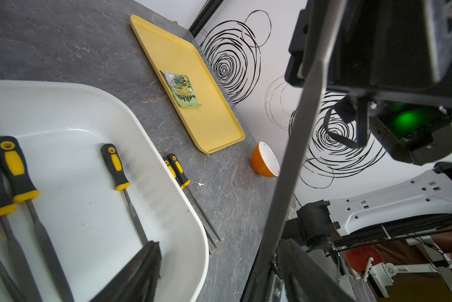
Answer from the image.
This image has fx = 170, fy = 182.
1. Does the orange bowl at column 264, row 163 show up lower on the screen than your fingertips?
no
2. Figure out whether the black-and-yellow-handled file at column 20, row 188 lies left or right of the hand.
left
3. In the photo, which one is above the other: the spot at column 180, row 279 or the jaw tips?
the jaw tips
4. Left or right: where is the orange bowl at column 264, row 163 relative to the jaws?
right
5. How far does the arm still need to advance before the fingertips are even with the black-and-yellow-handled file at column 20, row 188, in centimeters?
6.0 centimetres
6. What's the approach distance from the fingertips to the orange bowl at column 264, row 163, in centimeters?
38.5 centimetres
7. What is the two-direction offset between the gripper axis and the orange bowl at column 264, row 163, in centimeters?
right: 13.8 centimetres; down: 18.2 centimetres
